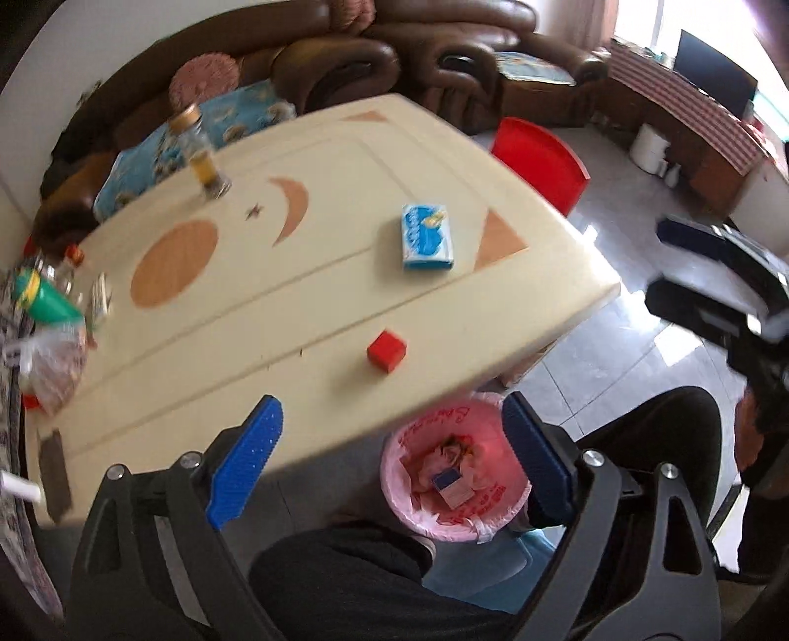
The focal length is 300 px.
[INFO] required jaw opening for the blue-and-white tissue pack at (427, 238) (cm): 6
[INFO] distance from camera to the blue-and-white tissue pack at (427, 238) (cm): 38
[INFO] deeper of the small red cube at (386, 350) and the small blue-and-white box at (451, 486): small blue-and-white box
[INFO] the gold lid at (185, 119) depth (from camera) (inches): 13
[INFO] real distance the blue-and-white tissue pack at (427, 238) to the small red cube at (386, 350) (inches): 6
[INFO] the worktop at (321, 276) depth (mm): 383
